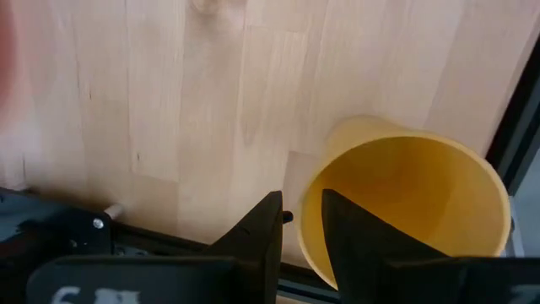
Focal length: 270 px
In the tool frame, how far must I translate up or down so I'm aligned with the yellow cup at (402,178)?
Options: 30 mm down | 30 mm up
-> 30 mm down
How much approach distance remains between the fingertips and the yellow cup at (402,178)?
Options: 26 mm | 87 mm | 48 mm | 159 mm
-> 87 mm
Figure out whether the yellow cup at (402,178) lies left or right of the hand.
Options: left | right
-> right
